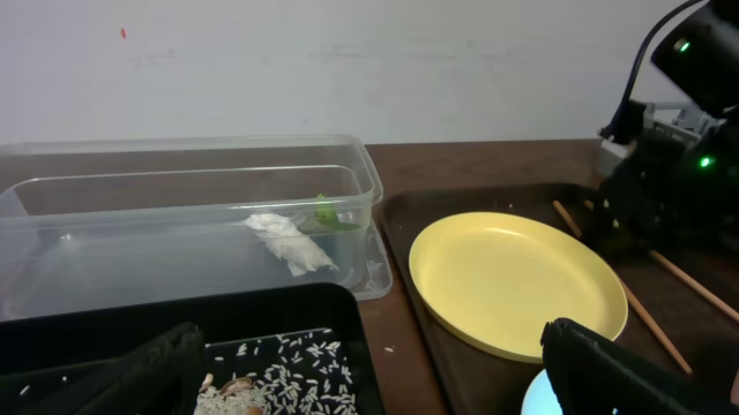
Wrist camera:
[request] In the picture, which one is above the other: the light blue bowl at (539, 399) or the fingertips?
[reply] the fingertips
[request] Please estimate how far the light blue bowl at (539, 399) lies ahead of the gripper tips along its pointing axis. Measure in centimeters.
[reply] 7.0
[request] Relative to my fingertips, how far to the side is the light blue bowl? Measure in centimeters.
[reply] 9.5 to the right
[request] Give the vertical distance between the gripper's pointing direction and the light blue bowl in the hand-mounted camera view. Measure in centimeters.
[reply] 11.7 down
